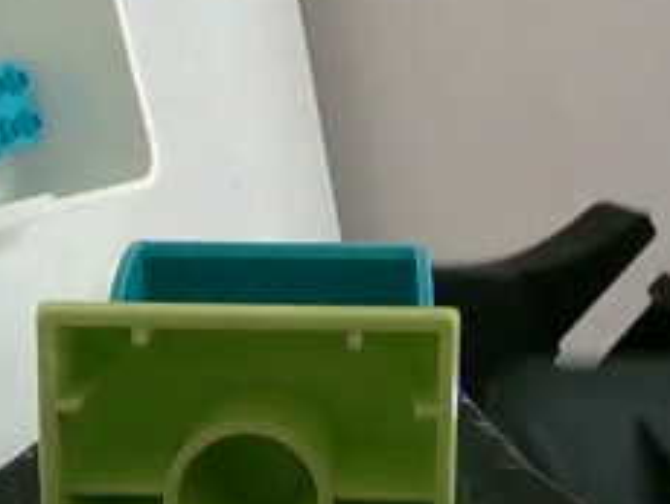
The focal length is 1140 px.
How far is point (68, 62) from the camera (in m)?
0.426
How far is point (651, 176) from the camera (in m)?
0.802
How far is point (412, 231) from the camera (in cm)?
85.8
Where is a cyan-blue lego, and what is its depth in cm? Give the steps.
Location: (161, 272)
Opposite edges: (117, 273), (429, 273)
Size in the image = 429 - 117 = 312 px
True size ≈ 3.2 cm
Depth = focal length · true size / size in the image = 1140 · 3.2 / 312 = 11.7 cm
